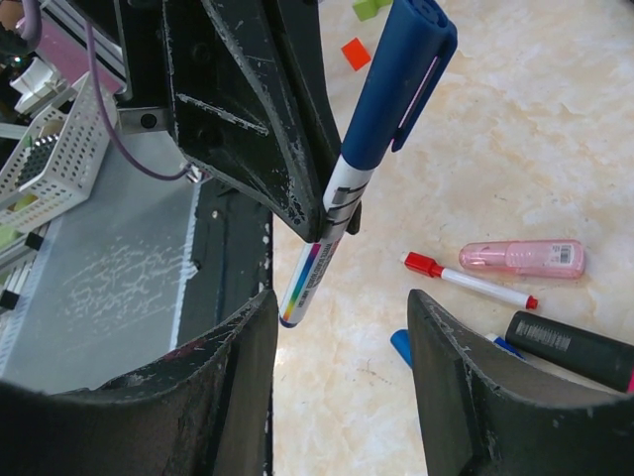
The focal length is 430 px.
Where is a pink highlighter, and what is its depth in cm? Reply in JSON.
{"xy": [548, 258], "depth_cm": 28.8}
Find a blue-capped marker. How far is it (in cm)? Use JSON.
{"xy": [417, 45], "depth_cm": 8.2}
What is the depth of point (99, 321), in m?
0.54
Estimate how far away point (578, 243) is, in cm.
28.4
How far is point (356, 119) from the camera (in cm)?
10.0
